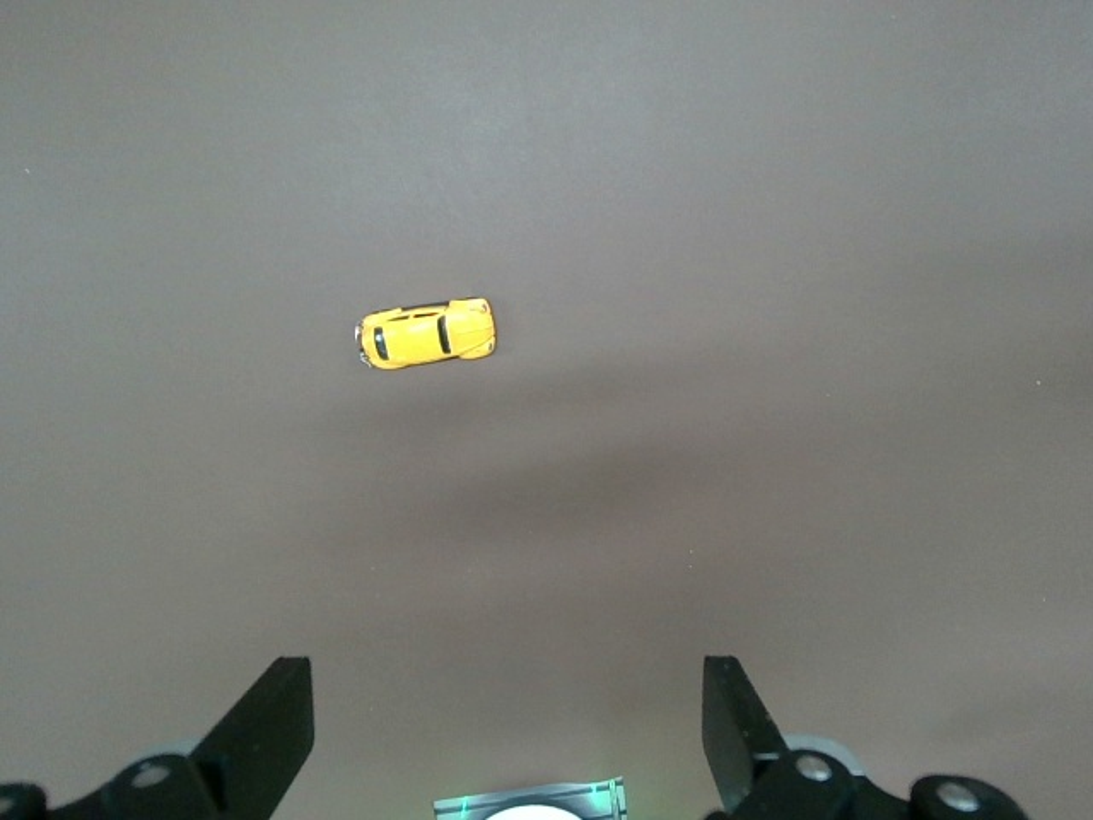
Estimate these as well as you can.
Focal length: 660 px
Question: The yellow beetle car: how long?
Answer: ~109 mm

Question: Would the yellow beetle car go between two walls 30 mm apart? True or false?
Answer: false

Question: How far away from the viewer does the yellow beetle car sit?
Answer: ~513 mm

